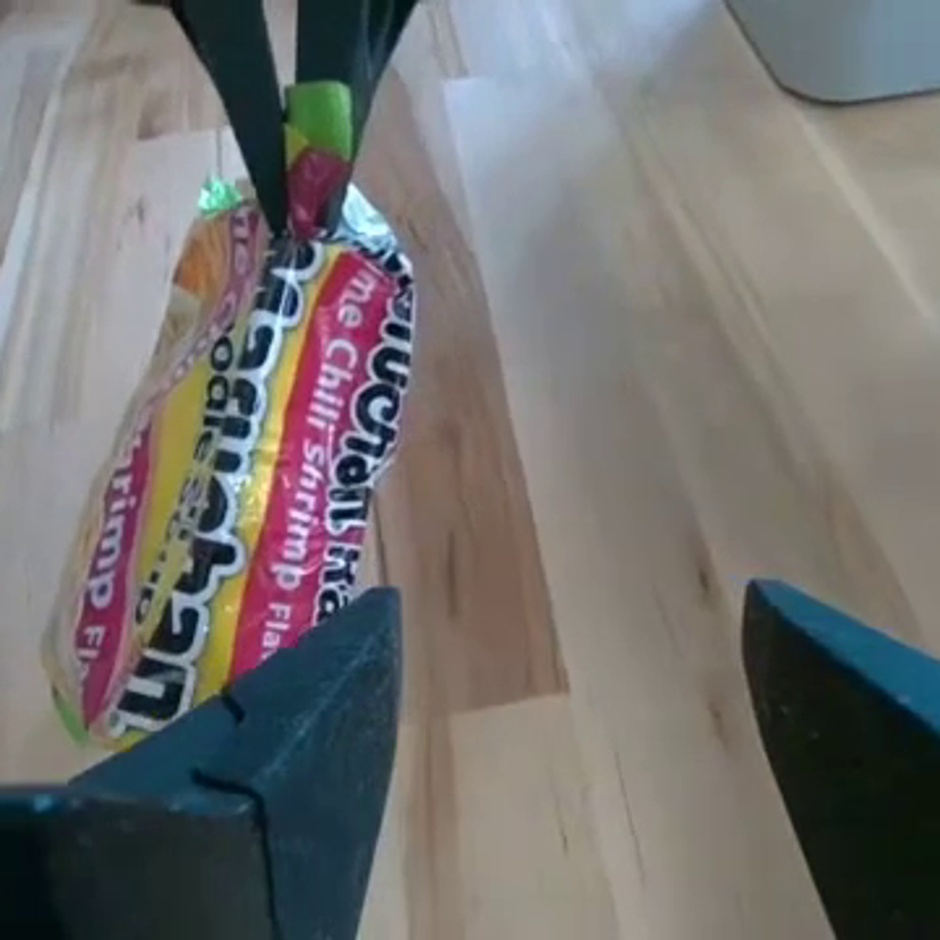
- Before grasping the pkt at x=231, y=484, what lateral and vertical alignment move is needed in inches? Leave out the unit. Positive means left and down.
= [+2.0, -0.3]
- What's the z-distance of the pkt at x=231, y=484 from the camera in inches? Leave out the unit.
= 5.1
